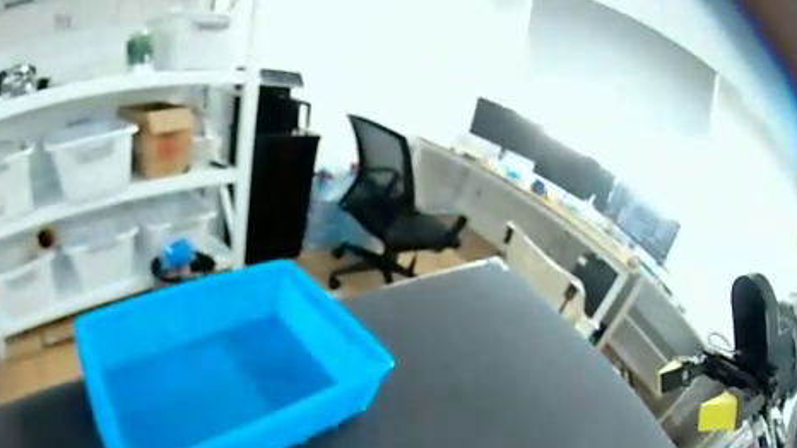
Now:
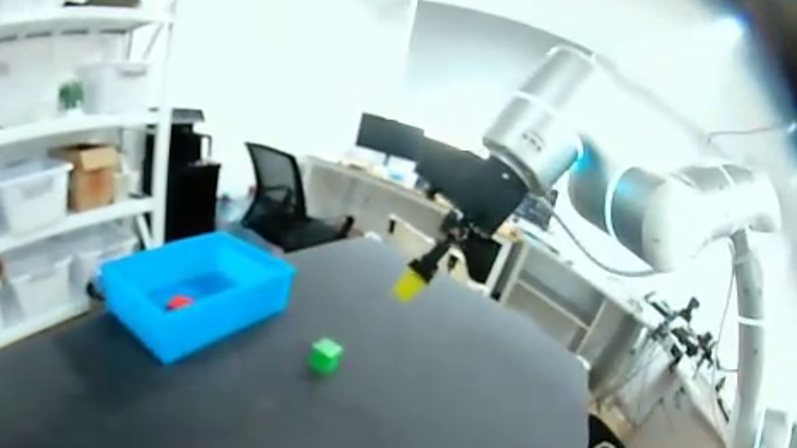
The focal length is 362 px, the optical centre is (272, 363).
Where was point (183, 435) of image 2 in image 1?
out of view
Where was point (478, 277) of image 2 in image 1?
[589, 310]
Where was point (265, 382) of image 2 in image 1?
out of view
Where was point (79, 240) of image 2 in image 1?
[151, 207]
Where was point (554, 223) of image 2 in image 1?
[672, 259]
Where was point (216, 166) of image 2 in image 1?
[314, 138]
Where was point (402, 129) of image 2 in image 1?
[520, 122]
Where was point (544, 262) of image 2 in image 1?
[656, 301]
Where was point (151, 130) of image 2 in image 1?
[238, 92]
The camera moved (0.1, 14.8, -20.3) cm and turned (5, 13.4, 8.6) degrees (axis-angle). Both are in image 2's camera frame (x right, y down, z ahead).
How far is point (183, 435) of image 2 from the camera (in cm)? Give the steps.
Same point in image 1: out of view, so can't triangulate
Depth by eye ≈ 34.4 cm
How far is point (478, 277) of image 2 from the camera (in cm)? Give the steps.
Same point in image 1: (589, 310)
Lens distortion: too large to triangulate
Depth by eye ≈ 209.9 cm
